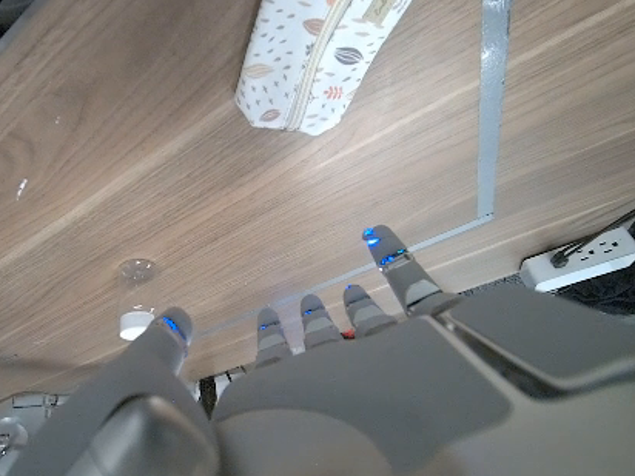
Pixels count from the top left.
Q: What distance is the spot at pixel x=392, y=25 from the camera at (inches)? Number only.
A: 9.5
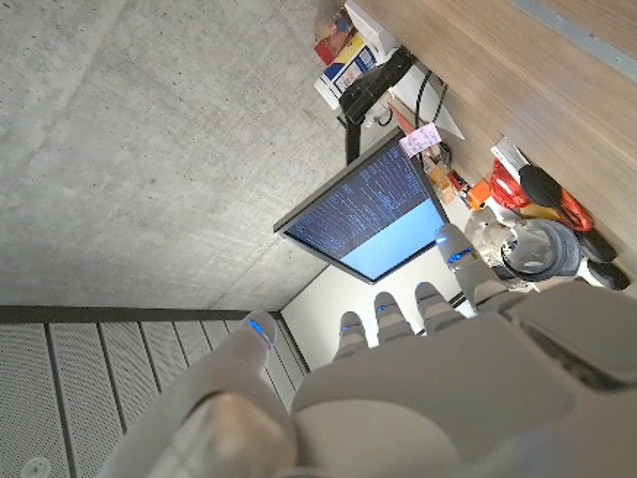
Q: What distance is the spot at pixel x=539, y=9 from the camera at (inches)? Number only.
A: 11.3
